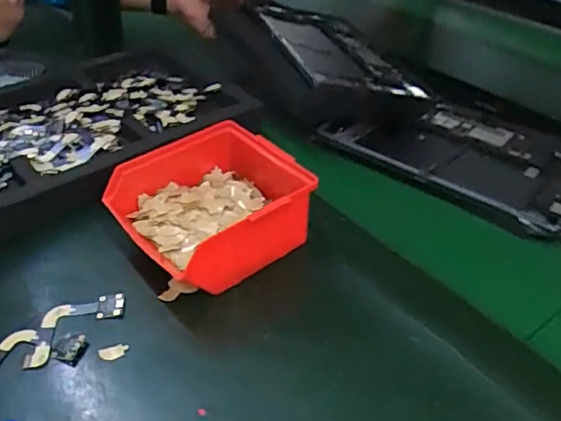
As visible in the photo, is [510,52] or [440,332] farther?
[510,52]

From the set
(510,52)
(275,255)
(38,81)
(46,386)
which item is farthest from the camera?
(510,52)

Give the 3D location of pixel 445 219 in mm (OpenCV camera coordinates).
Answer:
(178, 9, 594)

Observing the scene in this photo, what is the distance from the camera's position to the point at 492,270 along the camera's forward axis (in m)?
0.592

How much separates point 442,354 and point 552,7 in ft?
2.658

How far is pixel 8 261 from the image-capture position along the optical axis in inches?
16.73

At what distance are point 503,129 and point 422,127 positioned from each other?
0.085 metres

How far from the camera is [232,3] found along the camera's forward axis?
0.673m

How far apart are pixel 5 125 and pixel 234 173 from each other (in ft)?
0.853

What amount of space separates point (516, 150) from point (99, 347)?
0.436 meters

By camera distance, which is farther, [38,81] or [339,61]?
[339,61]

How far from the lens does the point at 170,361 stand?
0.370 m

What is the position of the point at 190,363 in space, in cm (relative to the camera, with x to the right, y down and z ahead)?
(-6.1, 10.5, 36.8)

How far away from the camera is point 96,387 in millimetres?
350

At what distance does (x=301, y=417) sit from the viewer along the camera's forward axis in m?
0.339

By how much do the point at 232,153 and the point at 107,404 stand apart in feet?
0.767

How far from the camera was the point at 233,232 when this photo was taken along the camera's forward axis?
378 mm

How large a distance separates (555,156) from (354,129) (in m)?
0.204

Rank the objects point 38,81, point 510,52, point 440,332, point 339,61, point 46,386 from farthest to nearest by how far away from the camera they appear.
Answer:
point 510,52 > point 339,61 > point 38,81 > point 440,332 > point 46,386

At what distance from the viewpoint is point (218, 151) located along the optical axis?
48.0 cm

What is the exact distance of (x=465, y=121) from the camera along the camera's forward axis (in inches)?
23.79

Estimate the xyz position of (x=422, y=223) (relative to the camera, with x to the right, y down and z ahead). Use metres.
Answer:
(0.156, 0.015, 0.605)

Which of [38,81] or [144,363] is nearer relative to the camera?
[144,363]
